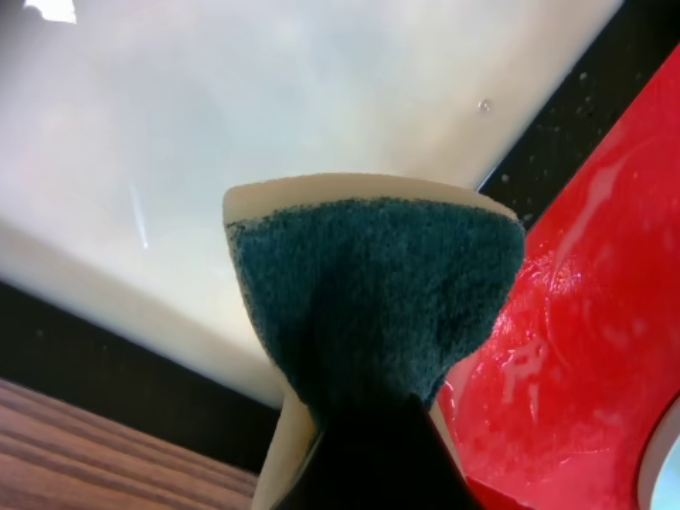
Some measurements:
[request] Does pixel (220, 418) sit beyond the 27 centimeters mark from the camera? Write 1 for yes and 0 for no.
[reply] 0
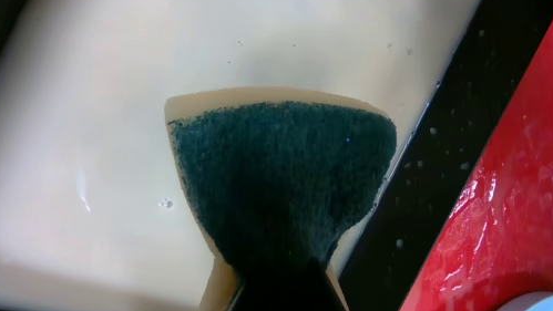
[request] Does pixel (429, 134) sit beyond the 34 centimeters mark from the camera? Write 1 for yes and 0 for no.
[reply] 0
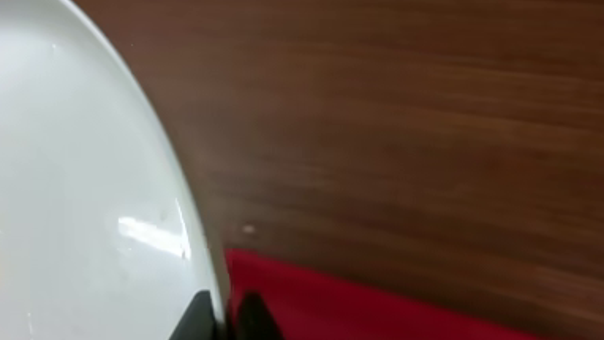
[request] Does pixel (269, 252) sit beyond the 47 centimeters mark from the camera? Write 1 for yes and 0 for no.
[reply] 0
